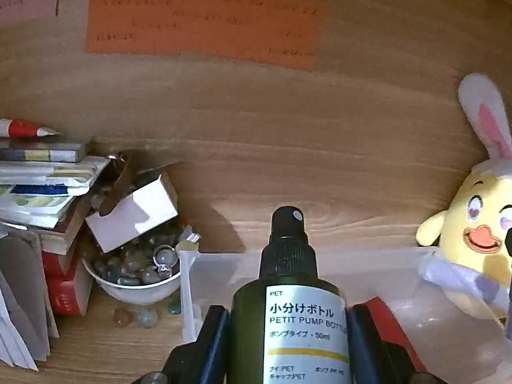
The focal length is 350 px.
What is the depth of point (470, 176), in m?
0.371
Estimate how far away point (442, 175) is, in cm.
40.4
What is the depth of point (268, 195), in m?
0.365
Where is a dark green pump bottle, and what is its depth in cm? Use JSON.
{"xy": [288, 363], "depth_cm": 9.0}
